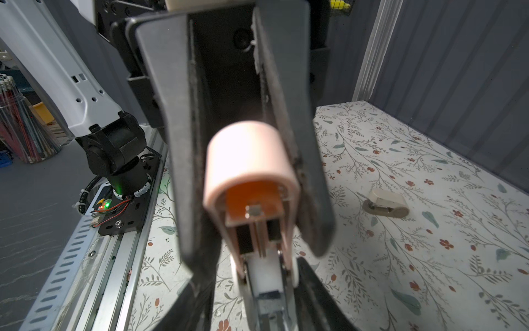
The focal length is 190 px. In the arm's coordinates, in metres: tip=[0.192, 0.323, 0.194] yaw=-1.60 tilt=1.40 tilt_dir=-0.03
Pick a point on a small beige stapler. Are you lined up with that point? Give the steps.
Small beige stapler: pixel (384, 203)
Going straight down, the gripper lands: below the picture
Error right in the picture ~ 0.226 m
Error up in the picture ~ 0.166 m
Picture right, in the arm's axes = (cos(yaw), sin(yaw)) = (cos(-1.60), sin(-1.60)) = (-0.029, -1.000)
Picture up, in the arm's axes = (-sin(yaw), cos(yaw)) = (1.000, -0.029)
Move = error right * picture right + error up * picture up = 0.226 * (-0.029, -1.000) + 0.166 * (1.000, -0.029) = (0.159, -0.231) m
Target = tip + move = (0.192, 0.323) + (0.159, -0.231) = (0.351, 0.092) m
Distance to move = sqrt(0.159**2 + (-0.231)**2) = 0.280 m
Lined up (within 0.02 m)? 0.280 >= 0.02, so no
